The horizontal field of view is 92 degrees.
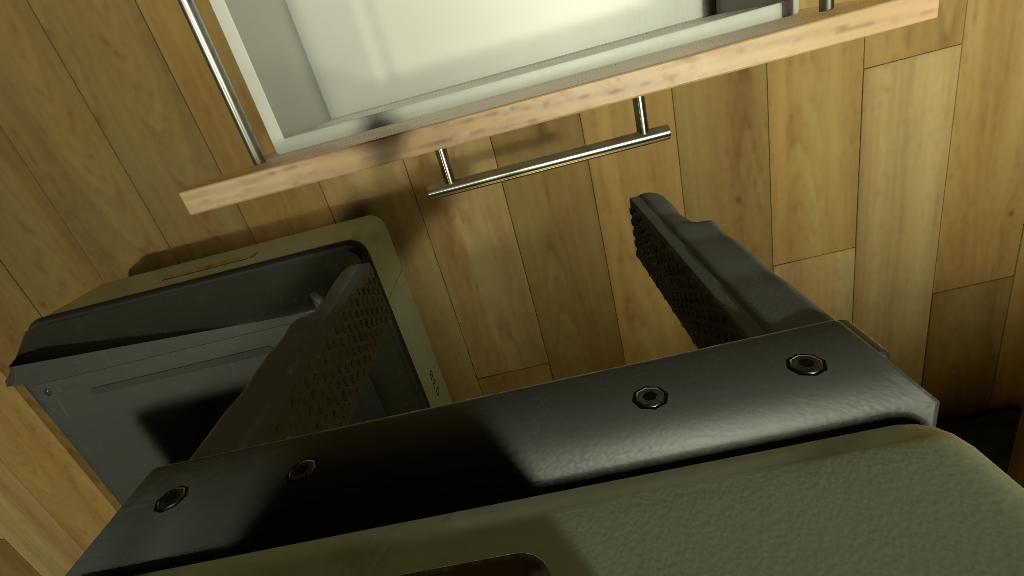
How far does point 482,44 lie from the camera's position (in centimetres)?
54.9

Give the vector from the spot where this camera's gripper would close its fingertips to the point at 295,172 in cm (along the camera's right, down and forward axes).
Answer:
(-15.1, -7.2, 17.1)

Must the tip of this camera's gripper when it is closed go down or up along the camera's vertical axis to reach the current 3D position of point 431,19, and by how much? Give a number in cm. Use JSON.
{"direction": "up", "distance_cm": 27.8}

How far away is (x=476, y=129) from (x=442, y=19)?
10.50 inches

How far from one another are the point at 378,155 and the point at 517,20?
0.947 feet

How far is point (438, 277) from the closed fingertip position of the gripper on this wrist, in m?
0.693

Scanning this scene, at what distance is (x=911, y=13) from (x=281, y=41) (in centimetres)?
51.9

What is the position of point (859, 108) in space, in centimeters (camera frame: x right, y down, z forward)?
(53.3, -27.5, 76.5)

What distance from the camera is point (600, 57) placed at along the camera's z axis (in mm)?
427

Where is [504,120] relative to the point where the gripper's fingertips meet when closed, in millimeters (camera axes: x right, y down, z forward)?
(-2, -105, 159)

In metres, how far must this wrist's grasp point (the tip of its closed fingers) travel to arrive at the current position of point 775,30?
0.281

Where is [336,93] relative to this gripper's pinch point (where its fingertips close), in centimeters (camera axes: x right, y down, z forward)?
(-19.6, -21.0, 38.1)

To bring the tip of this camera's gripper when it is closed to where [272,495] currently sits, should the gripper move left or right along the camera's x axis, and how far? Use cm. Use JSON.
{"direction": "left", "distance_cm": 3.0}

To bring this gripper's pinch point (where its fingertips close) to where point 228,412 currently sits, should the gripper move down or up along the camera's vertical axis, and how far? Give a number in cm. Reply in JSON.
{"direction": "down", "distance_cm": 3.9}

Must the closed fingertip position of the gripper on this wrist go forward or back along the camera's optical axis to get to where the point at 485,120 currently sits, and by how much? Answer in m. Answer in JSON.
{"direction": "forward", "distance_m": 0.159}

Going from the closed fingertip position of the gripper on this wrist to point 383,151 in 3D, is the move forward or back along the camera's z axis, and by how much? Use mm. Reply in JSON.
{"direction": "forward", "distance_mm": 166}

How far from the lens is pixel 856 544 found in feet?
0.144

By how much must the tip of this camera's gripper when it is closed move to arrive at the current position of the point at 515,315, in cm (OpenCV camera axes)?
(0.9, 6.0, 71.6)

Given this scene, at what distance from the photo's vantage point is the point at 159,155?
0.769 meters

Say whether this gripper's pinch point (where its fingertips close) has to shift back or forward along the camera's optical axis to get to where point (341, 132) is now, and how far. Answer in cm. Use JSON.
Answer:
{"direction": "forward", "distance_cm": 26.3}
